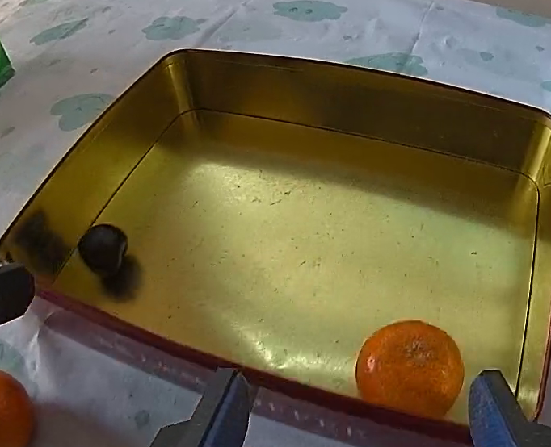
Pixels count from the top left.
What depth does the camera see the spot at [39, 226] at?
~0.232 meters
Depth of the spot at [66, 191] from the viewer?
~0.247 meters
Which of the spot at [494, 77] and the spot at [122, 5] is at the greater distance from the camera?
The spot at [122, 5]
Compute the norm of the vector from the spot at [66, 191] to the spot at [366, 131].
~0.174 meters
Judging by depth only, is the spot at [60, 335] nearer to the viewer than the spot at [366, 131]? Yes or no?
Yes
